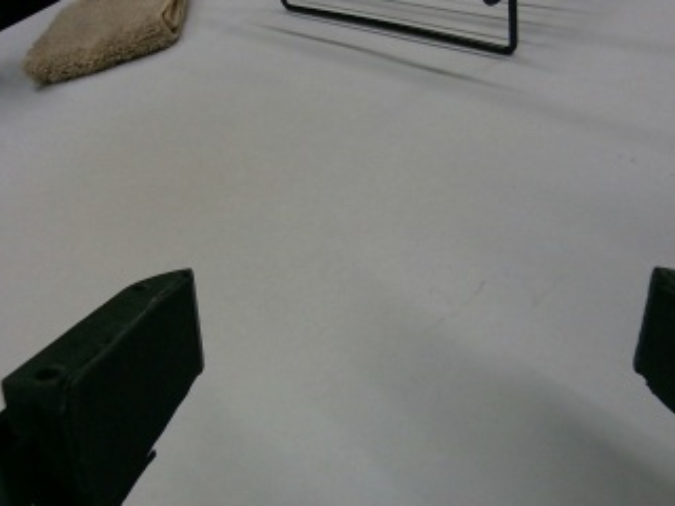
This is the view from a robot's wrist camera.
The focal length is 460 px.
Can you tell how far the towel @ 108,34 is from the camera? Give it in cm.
roughly 38.6 cm
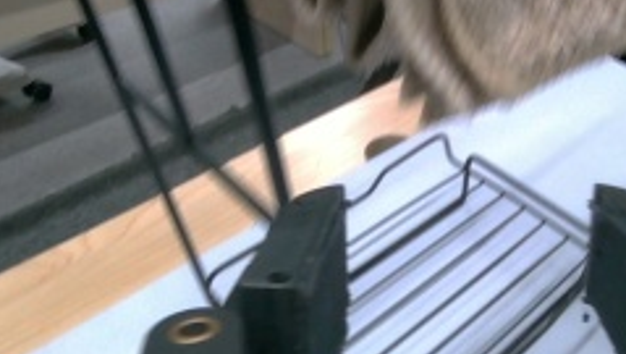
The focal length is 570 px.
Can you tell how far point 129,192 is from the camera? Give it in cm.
roughly 138.6 cm
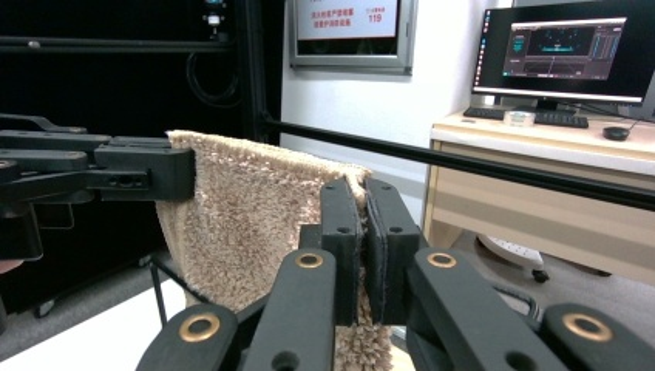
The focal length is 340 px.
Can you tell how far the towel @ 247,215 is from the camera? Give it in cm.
roughly 15.4 cm
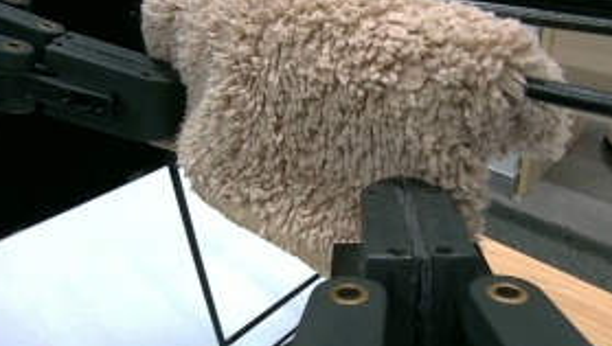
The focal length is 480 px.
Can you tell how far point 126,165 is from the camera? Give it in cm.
roughly 169.5 cm
